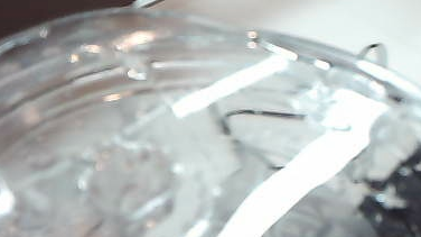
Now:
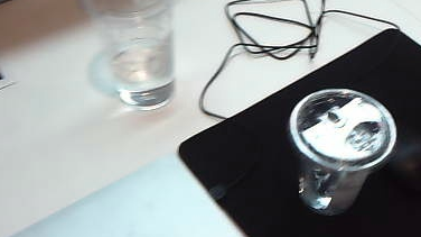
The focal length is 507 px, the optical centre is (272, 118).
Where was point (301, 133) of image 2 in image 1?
out of view
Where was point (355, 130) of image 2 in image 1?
out of view
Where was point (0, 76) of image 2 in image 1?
out of view
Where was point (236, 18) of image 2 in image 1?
[233, 119]
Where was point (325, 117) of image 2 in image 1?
out of view
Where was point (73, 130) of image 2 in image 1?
out of view
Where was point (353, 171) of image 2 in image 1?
out of view
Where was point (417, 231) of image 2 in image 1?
out of view
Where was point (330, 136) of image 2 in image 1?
out of view
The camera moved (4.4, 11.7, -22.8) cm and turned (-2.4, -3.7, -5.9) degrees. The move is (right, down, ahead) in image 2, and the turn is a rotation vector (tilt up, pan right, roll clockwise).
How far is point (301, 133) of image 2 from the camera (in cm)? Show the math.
Same point in image 1: out of view, so can't triangulate
Depth: about 44.3 cm
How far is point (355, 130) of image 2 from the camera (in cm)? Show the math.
Same point in image 1: out of view, so can't triangulate
Depth: about 44.7 cm
